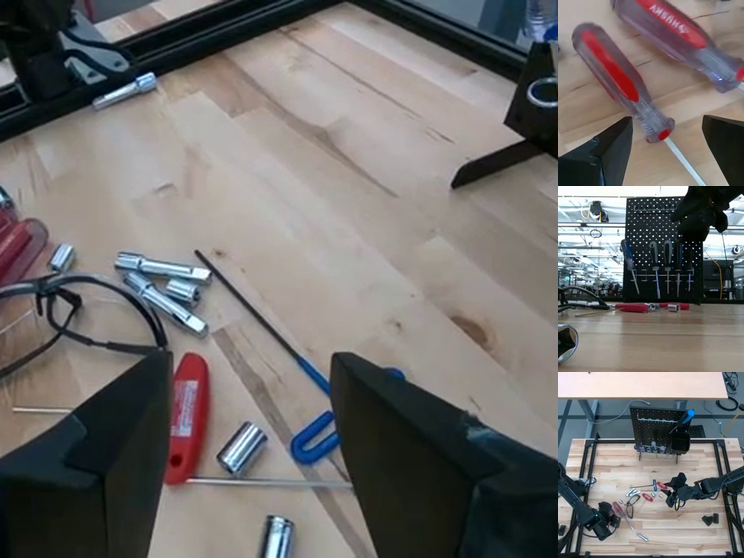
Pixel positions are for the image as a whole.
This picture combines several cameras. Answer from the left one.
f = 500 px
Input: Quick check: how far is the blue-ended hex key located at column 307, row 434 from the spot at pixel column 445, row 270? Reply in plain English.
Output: roughly 15.0 cm
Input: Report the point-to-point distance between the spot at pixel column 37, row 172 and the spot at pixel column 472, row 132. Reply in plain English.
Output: Close to 38.7 cm.
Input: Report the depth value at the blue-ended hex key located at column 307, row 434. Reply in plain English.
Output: I'd say 27.9 cm.
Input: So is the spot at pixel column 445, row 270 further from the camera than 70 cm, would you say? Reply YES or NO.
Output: NO
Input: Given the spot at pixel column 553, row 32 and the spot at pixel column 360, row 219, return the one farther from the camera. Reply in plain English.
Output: I think the spot at pixel column 360, row 219.
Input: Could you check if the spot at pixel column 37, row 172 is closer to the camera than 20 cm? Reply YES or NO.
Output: NO
